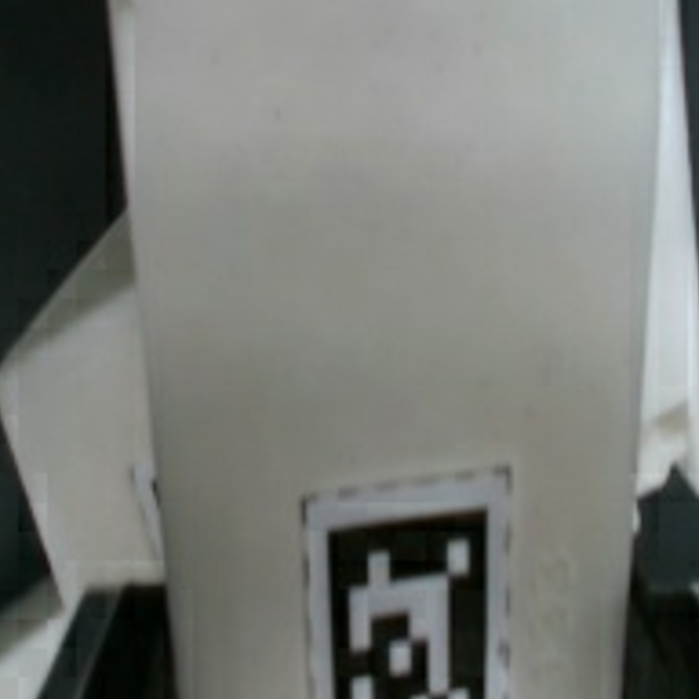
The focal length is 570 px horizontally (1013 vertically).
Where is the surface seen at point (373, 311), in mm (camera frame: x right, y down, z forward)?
(3, -3, 71)

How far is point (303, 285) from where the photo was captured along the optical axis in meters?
0.07

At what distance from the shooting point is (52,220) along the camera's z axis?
239 millimetres

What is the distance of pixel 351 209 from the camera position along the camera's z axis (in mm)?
69

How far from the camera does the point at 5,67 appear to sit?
0.749 ft

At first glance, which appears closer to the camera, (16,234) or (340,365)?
(340,365)

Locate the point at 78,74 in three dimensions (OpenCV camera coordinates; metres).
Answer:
(-0.106, -0.060, 0.228)

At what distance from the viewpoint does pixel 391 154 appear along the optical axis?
68mm

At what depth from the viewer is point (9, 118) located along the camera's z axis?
0.23 m

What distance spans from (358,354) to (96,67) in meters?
0.20

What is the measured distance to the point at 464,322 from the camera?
7.2cm

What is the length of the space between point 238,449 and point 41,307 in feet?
0.68

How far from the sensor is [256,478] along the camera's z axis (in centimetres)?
7.4

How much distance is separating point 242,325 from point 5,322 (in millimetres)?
220

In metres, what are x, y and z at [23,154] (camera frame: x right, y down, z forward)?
(-0.130, -0.044, 0.235)

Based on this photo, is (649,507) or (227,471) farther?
(649,507)

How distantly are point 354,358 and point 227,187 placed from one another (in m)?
0.02

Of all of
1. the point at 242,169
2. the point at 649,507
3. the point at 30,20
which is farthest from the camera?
the point at 649,507

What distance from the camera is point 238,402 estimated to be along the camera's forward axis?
0.238 feet

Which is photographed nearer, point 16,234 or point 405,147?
point 405,147

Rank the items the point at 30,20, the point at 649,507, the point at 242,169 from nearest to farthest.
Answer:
the point at 242,169, the point at 30,20, the point at 649,507
